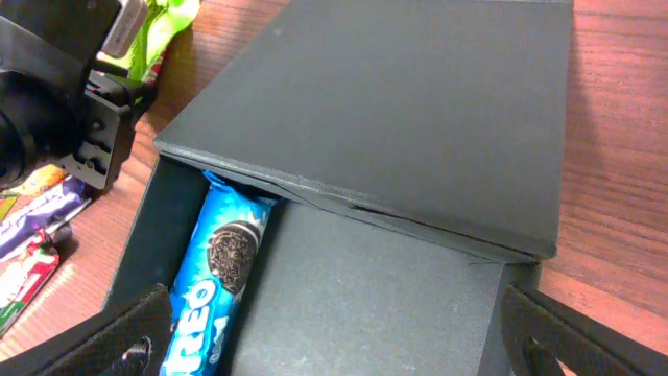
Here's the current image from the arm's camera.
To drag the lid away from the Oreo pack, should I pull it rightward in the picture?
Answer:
yes
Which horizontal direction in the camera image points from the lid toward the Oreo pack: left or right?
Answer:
left
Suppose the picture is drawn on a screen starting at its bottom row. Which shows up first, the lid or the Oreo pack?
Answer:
the Oreo pack
